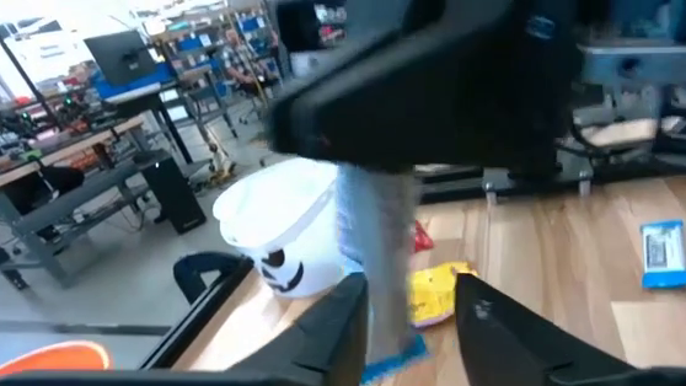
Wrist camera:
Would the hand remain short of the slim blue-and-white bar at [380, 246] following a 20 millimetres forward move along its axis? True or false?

False.

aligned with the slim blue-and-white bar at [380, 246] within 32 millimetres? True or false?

True.

